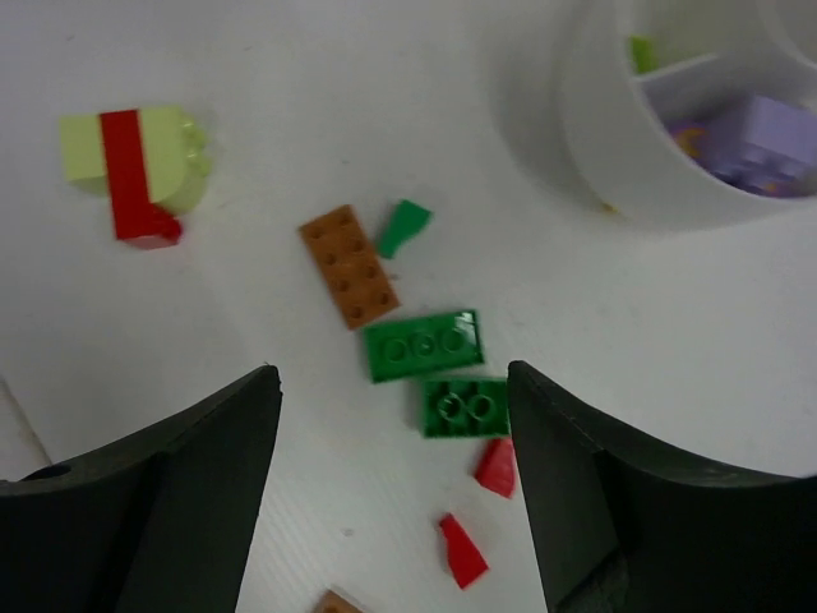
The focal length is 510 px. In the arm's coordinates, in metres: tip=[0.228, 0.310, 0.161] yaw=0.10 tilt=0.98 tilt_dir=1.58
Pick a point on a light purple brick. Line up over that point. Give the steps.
Light purple brick: at (766, 141)
Where the gripper would land: (372, 369)
Gap right in the image: about 0.144 m
Gap up in the image: about 0.085 m
Image right, in the arm's axes = (cos(yaw), sin(yaw)) = (cos(0.10), sin(0.10)) = (0.995, 0.100)
Image up, in the arm's axes = (-sin(yaw), cos(yaw)) = (-0.100, 0.995)
Move = gap right * image right + gap up * image up = 0.144 * (0.995, 0.100) + 0.085 * (-0.100, 0.995) = (0.135, 0.099) m
New position = tip + move = (0.228, 0.310) + (0.135, 0.099) = (0.363, 0.409) m
Distance to move = sqrt(0.135^2 + 0.099^2) = 0.167 m
Lined up before moving (within 0.02 m)? 0.167 >= 0.02, so no
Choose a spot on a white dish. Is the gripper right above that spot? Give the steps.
White dish: at (600, 166)
Where the gripper would land: (372, 369)
Gap right in the image: about 0.112 m
Gap up in the image: about 0.099 m
Image right, in the arm's axes = (cos(yaw), sin(yaw)) = (cos(0.10), sin(0.10)) = (0.995, 0.100)
Image up, in the arm's axes = (-sin(yaw), cos(yaw)) = (-0.100, 0.995)
Move = gap right * image right + gap up * image up = 0.112 * (0.995, 0.100) + 0.099 * (-0.100, 0.995) = (0.102, 0.110) m
New position = tip + move = (0.228, 0.310) + (0.102, 0.110) = (0.330, 0.420) m
Distance to move = sqrt(0.102^2 + 0.110^2) = 0.150 m
Lined up (within 0.02 m)? 0.150 >= 0.02, so no
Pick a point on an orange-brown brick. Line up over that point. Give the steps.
Orange-brown brick: at (349, 266)
Where the gripper would land: (372, 369)
Gap right in the image: about -0.013 m
Gap up in the image: about 0.056 m
Image right, in the arm's axes = (cos(yaw), sin(yaw)) = (cos(0.10), sin(0.10)) = (0.995, 0.100)
Image up, in the arm's axes = (-sin(yaw), cos(yaw)) = (-0.100, 0.995)
Move = gap right * image right + gap up * image up = -0.013 * (0.995, 0.100) + 0.056 * (-0.100, 0.995) = (-0.019, 0.054) m
New position = tip + move = (0.228, 0.310) + (-0.019, 0.054) = (0.209, 0.364) m
Distance to move = sqrt((-0.019)^2 + 0.054^2) = 0.057 m
Lined up before moving (within 0.02 m)? 0.057 >= 0.02, so no
